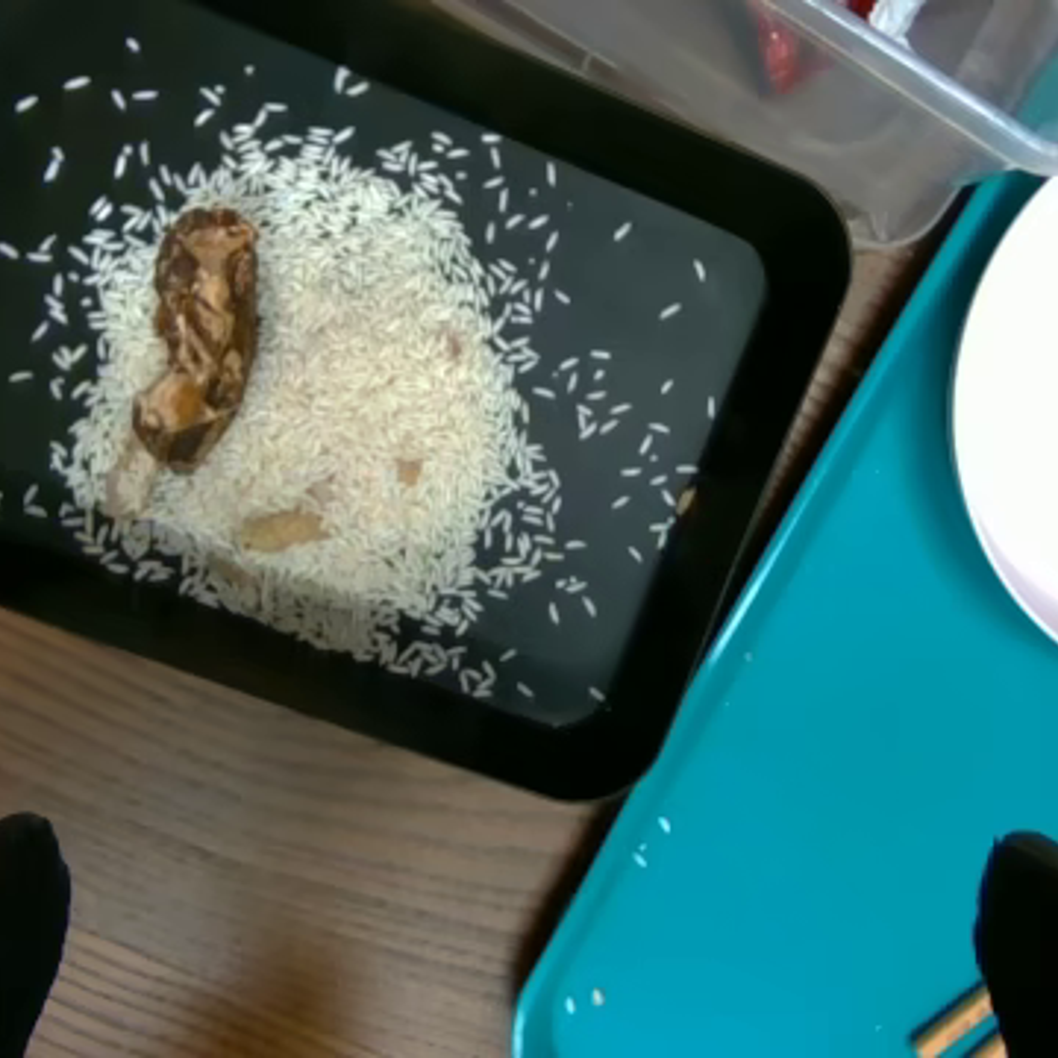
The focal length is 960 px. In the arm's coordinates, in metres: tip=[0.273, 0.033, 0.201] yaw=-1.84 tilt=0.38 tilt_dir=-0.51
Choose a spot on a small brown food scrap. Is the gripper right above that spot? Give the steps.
Small brown food scrap: pixel (207, 321)
Going straight down, the gripper lands at: (461, 579)
Gap right in the image ≈ -0.070 m
Gap up in the image ≈ 0.075 m
Image right, in the arm's axes = (cos(yaw), sin(yaw)) = (cos(-1.84), sin(-1.84)) = (-0.266, -0.964)
Image up, in the arm's axes = (-sin(yaw), cos(yaw)) = (0.964, -0.266)
Move = gap right · image right + gap up · image up = -0.070 · (-0.266, -0.964) + 0.075 · (0.964, -0.266) = (0.091, 0.048) m
New position = tip + move = (0.273, 0.033) + (0.091, 0.048) = (0.364, 0.081) m
Length of the move = √(0.091² + 0.048²) = 0.103 m
Lined up (within 0.02 m)? 0.103 ≥ 0.02, so no
